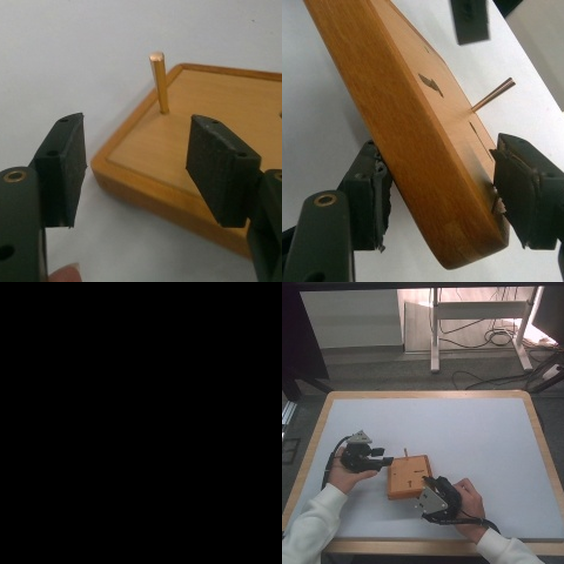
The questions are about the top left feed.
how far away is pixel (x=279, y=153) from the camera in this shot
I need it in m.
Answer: 0.140 metres.
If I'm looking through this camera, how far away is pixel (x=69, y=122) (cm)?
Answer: 9.8 centimetres.
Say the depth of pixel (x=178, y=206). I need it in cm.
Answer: 12.3 centimetres.
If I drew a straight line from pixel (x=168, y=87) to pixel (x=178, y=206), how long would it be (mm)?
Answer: 106 millimetres.
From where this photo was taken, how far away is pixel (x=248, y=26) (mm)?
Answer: 291 millimetres.
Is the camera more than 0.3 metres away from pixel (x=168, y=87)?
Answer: No.
